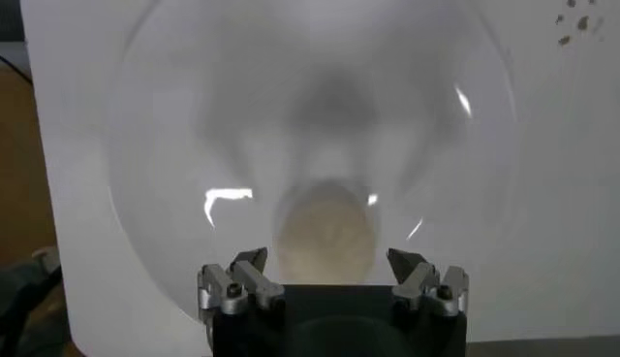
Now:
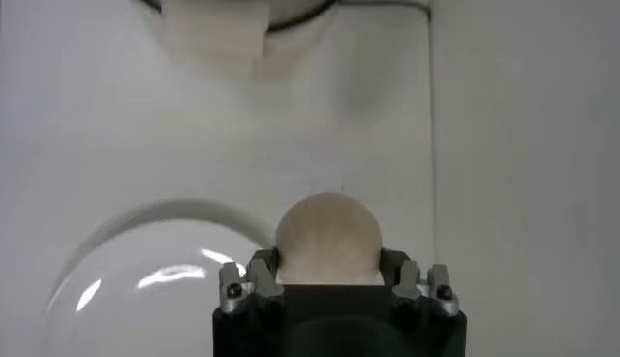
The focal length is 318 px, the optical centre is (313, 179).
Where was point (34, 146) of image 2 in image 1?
out of view
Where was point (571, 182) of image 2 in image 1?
out of view
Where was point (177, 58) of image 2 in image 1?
out of view
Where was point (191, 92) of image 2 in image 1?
out of view
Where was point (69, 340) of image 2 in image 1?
[147, 168]
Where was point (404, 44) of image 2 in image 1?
out of view
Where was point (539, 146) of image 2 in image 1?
out of view
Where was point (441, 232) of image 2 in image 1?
out of view
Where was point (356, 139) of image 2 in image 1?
out of view
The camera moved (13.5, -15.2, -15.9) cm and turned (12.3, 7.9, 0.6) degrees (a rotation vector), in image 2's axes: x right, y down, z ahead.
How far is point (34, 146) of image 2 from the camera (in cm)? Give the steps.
In image 1: out of view, so can't triangulate
Depth by eye ≈ 39.7 cm
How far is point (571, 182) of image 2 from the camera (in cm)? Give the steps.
In image 1: out of view, so can't triangulate
Depth by eye ≈ 29.2 cm
